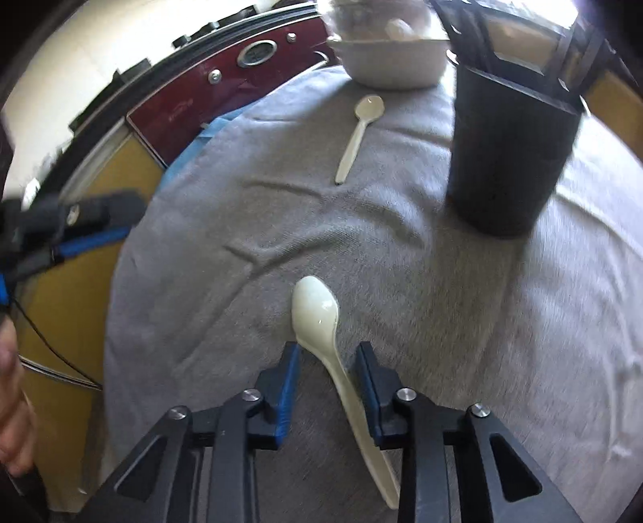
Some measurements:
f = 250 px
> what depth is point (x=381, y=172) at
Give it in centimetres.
approx. 18.1cm
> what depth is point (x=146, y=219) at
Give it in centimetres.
approx. 25.9cm
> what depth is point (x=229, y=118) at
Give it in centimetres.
approx. 31.5cm
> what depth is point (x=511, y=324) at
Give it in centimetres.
approx. 11.0cm
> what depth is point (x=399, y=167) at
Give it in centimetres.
approx. 17.9cm
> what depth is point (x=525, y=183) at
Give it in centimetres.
approx. 8.8cm
